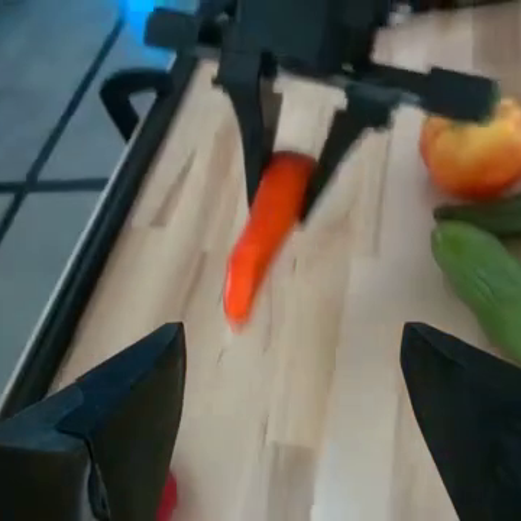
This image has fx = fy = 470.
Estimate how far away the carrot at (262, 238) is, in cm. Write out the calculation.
True span ~ 2.2 cm
Edge pixels: (243, 231), (282, 247)
Span in pixels = sqrt((282 - 243)**2 + (247 - 231)**2) = 42 px
Depth = focal length * true span / span in pixels = 470 * 2.2 / 42 = 24.6 cm
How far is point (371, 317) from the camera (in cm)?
33.9
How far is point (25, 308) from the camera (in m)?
1.673
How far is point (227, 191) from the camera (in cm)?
45.2
